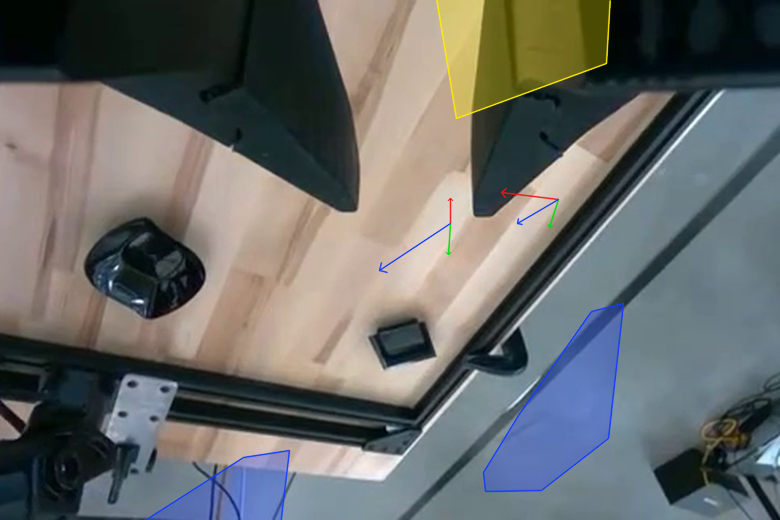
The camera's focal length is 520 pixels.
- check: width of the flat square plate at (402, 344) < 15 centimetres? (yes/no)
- Yes
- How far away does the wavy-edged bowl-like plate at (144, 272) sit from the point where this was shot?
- 42.5 centimetres
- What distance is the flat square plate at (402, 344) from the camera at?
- 56.9 centimetres
